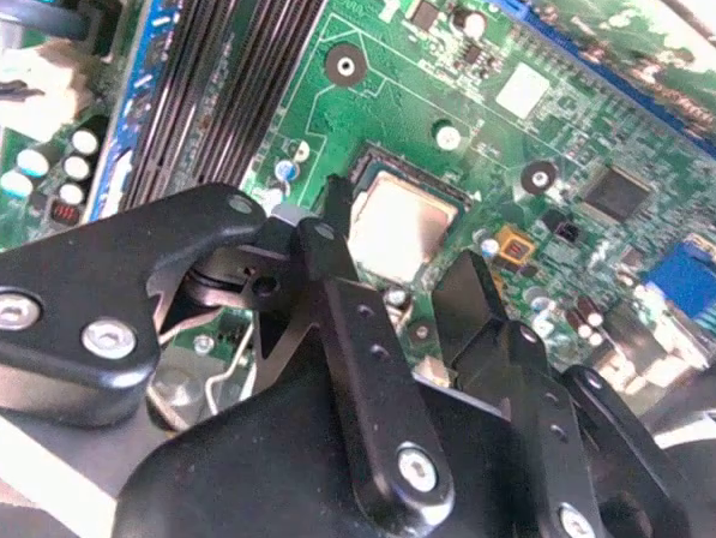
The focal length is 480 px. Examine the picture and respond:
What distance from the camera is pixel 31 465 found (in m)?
0.062

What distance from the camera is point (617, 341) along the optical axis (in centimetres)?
18.9

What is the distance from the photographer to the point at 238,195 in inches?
4.27

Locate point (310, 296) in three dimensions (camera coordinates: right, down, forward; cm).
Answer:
(-1.0, 0.5, 9.6)

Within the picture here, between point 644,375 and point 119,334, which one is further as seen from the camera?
point 644,375

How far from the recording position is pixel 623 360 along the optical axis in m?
0.202

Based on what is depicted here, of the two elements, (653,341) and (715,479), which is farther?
(653,341)

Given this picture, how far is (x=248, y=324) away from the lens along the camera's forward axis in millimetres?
184

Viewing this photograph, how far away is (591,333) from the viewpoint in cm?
18.8

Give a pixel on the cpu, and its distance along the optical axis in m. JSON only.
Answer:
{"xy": [398, 229], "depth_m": 0.160}

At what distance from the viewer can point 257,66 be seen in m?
0.133

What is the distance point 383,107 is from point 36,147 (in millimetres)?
103

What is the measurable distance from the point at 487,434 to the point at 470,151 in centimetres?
9.5

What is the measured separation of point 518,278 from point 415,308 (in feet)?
0.136

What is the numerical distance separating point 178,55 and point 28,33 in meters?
0.043

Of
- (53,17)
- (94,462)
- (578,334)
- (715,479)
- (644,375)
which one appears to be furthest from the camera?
(578,334)

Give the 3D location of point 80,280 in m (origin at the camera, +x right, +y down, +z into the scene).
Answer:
(-0.042, 0.002, 0.072)

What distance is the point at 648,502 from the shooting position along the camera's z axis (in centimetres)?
10.0
